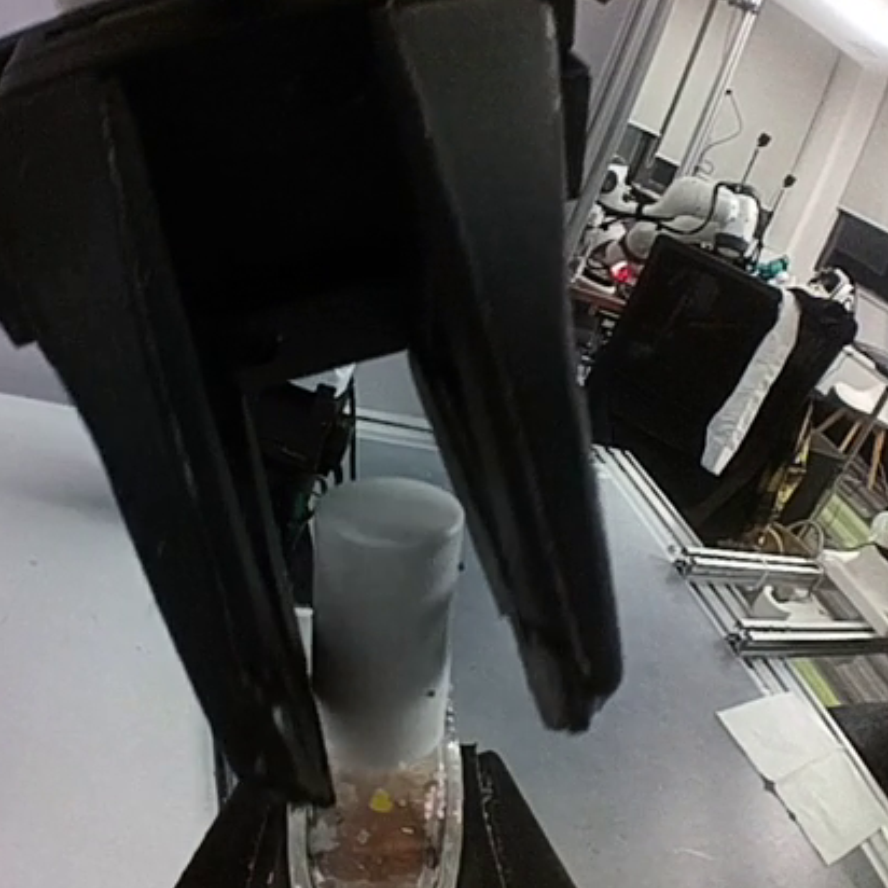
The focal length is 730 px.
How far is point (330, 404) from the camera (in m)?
0.514
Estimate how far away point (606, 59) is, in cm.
65.8
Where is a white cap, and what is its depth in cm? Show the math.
Pixel: (386, 529)
Endpoints: (315, 623), (449, 626)
Span in pixels = √((449 − 315)² + (626 − 623)²) = 134 px
True span ≈ 1.5 cm
Depth = focal length × true span ÷ span in pixels = 730 × 1.5 ÷ 134 = 8.2 cm
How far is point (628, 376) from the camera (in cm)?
167.8
